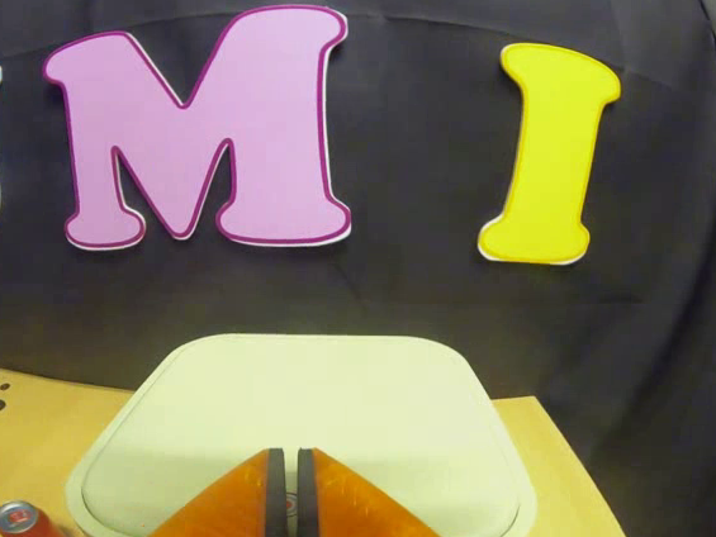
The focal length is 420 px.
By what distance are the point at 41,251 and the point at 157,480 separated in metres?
0.473

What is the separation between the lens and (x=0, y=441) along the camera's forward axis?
0.414 metres

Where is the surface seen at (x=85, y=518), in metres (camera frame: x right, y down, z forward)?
(-0.103, 0.115, 0.105)

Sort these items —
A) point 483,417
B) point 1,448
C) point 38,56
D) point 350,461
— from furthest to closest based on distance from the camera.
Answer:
1. point 1,448
2. point 38,56
3. point 483,417
4. point 350,461

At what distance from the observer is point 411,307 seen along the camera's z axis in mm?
502

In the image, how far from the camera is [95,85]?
0.344 meters

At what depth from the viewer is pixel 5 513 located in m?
0.206

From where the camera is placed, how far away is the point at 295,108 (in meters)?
0.380

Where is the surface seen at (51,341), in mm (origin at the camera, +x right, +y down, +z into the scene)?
(-507, 136, 528)

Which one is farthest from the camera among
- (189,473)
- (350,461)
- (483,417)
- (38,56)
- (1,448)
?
(1,448)

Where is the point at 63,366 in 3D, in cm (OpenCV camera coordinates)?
(-51.9, 19.9, 56.8)

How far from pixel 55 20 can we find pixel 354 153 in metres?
0.422

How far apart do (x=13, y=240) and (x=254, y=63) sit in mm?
428

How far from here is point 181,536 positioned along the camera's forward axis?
0.077 meters

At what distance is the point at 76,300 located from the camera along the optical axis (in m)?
0.477

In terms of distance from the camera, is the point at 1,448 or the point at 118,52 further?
the point at 1,448

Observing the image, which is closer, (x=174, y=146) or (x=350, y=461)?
(x=350, y=461)

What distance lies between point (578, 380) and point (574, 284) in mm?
218

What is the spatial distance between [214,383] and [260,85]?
323mm

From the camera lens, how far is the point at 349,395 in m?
0.227

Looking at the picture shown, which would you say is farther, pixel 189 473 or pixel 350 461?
pixel 350 461

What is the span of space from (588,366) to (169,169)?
2.232ft

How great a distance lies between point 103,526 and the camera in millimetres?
103
